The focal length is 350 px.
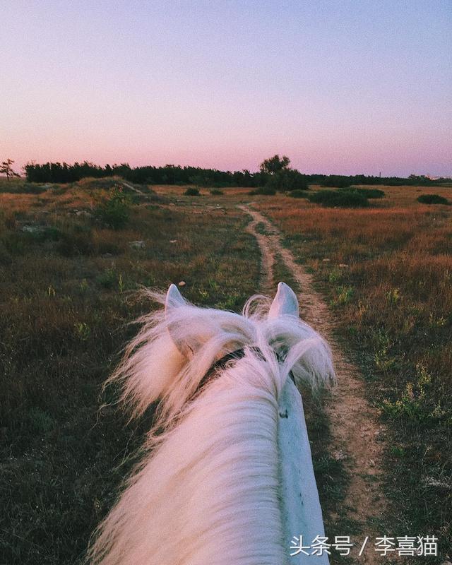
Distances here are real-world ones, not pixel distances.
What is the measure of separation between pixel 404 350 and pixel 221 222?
43.4 feet

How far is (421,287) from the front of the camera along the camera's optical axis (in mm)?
6246

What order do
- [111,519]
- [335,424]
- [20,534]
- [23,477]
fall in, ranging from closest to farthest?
[111,519], [20,534], [23,477], [335,424]

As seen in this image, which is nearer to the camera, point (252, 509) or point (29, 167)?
point (252, 509)

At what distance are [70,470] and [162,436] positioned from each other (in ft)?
5.60

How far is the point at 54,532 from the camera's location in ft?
6.34

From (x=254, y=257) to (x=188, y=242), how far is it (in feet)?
7.80

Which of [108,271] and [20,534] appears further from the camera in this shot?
[108,271]

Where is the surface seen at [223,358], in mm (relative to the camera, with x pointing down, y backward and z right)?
(266, -1230, -9)

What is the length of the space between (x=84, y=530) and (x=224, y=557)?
180 cm

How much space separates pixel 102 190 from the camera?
14414mm

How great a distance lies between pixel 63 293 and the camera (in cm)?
566

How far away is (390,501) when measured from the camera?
90.0 inches

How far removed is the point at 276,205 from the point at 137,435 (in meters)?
24.6

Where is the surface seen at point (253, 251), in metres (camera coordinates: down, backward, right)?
(-0.89, -10.23, 0.79)

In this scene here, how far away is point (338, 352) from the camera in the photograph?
14.0 ft

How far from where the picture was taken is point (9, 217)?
9781 mm

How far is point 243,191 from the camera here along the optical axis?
155 ft

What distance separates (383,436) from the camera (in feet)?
9.35

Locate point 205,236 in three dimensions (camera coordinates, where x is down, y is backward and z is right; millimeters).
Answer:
(-1647, -12508, -742)

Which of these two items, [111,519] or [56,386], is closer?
[111,519]

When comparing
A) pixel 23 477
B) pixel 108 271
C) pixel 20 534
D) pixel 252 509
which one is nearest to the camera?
pixel 252 509

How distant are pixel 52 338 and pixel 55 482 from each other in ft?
6.74
